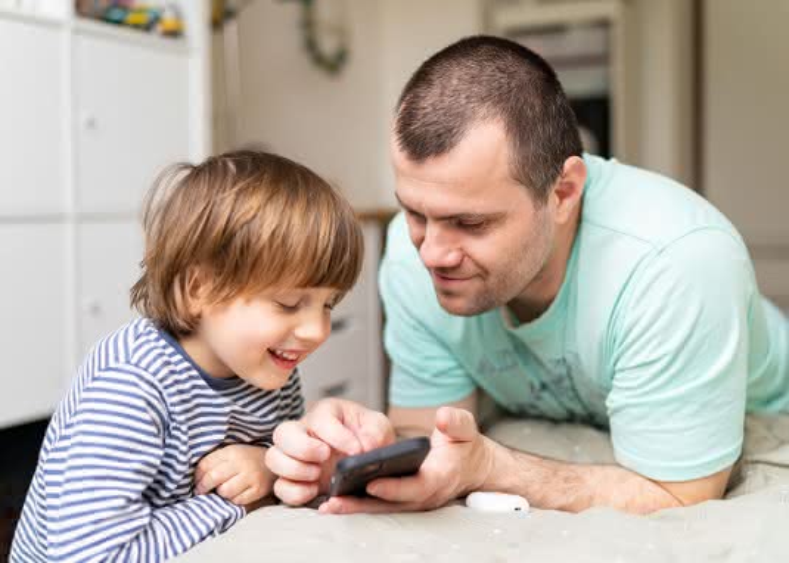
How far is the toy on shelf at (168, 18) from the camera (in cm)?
255.9
